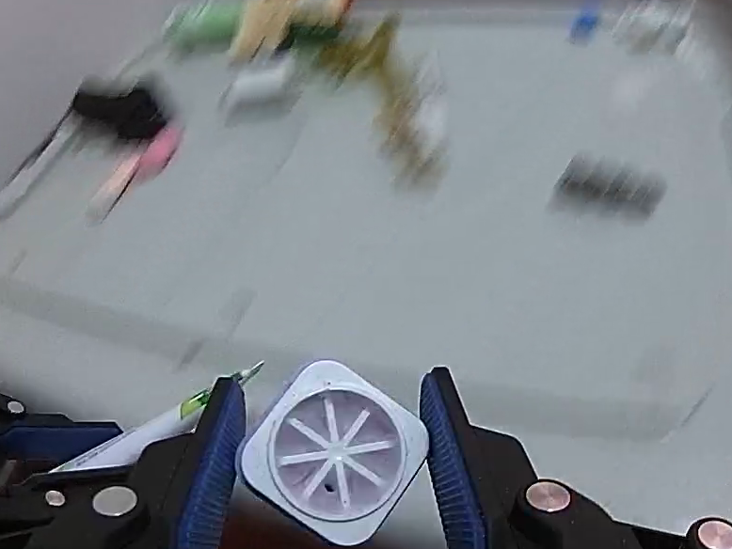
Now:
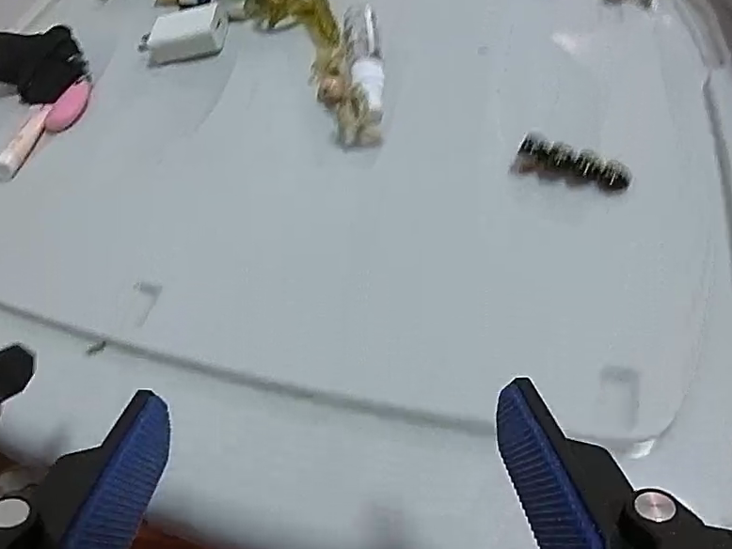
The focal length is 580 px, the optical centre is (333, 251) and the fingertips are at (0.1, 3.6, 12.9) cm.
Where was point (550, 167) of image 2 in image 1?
[587, 197]
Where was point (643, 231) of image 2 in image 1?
[669, 251]
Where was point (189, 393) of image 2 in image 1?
[269, 393]
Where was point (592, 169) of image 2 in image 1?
[623, 196]
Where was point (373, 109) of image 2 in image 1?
[435, 145]
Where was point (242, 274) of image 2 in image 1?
[317, 294]
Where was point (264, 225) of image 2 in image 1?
[337, 253]
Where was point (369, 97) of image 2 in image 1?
[432, 134]
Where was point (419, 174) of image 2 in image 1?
[471, 206]
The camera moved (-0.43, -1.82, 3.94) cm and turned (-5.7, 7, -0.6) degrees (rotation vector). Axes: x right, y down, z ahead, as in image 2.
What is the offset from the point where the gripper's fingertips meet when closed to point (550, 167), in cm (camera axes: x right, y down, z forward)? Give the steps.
Same point in image 1: (587, 197)
Lens distortion: too large to triangulate
Estimated depth ≈ 28.1 cm
Right of the camera ≈ 11.1 cm
Down from the camera ≈ -4.3 cm
Offset = (right, down, depth) - fingertips = (11.1, -4.3, 28.1) - (0.1, 3.6, 12.9) = (11.0, -7.9, 15.2) cm
Between the fingers? no
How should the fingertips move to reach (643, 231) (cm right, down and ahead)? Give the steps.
Same point in image 1: (669, 251)
Lens distortion: too large to triangulate
Estimated depth ≈ 25.2 cm
Right of the camera ≈ 15.0 cm
Down from the camera ≈ -1.0 cm
Offset = (right, down, depth) - fingertips = (15.0, -1.0, 25.2) - (0.1, 3.6, 12.9) = (14.9, -4.6, 12.3) cm
Between the fingers? no
